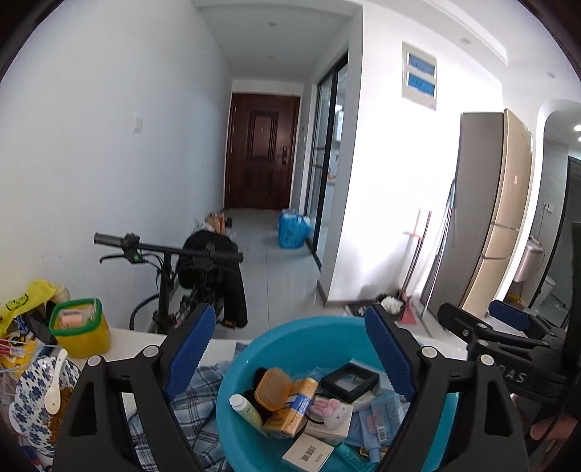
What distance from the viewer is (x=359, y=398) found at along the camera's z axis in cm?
27.1

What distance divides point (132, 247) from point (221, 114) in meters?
3.08

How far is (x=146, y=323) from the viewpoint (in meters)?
1.14

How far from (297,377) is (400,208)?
1456 mm

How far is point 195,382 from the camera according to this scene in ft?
1.02

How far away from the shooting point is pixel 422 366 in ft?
0.21

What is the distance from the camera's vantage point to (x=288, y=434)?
19.1 cm

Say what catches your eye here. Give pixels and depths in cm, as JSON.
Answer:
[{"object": "blue basin", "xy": [231, 418], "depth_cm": 19.8}, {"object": "white bench", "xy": [120, 343], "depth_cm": 34.6}]

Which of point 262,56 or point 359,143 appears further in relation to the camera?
point 262,56

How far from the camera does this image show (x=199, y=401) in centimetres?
26.4

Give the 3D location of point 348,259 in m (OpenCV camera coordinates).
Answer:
(0.425, 0.106, 1.594)

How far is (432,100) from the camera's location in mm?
1132

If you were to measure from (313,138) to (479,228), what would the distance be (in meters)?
2.40

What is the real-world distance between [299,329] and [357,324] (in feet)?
0.35

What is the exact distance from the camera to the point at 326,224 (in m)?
2.64

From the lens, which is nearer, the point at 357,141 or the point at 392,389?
the point at 392,389

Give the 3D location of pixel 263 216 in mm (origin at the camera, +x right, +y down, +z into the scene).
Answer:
(-469, -490, 3835)

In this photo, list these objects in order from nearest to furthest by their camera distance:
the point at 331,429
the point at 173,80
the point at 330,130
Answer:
1. the point at 331,429
2. the point at 173,80
3. the point at 330,130
